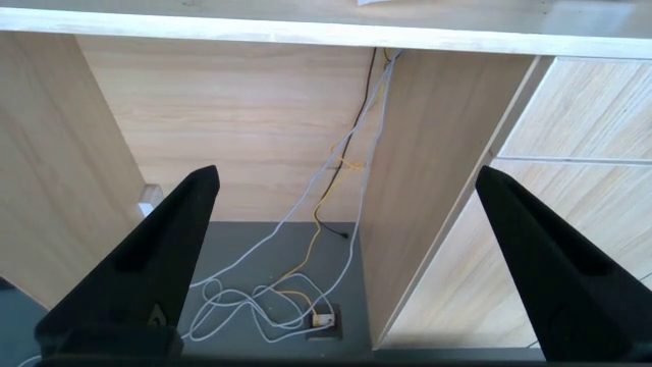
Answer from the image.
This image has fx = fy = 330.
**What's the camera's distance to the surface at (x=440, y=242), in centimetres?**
59.4 cm

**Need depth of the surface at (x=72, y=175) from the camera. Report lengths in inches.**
32.1 in

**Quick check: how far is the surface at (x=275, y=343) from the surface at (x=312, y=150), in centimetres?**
61.9 cm

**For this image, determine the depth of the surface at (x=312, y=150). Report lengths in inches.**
42.8 in

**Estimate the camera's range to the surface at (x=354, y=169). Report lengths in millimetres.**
1151 mm

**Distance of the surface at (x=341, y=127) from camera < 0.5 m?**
no

